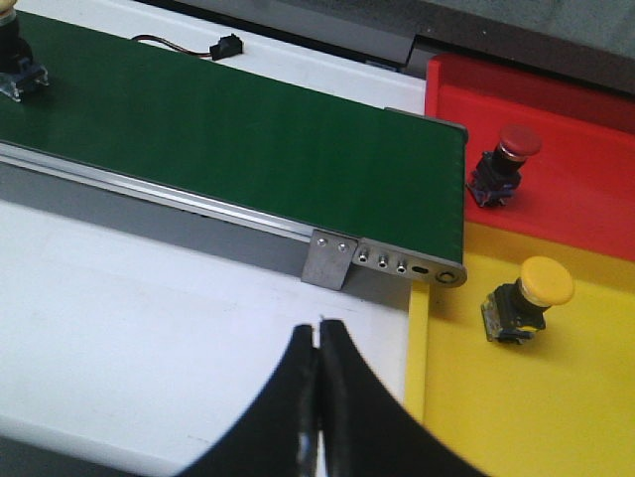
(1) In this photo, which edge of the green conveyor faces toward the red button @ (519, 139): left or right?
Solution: Right.
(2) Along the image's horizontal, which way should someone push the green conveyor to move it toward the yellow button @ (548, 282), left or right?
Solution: Right.
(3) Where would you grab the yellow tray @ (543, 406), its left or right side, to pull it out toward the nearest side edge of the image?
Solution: Right.
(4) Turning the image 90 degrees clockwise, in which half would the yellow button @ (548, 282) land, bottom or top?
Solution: Bottom.
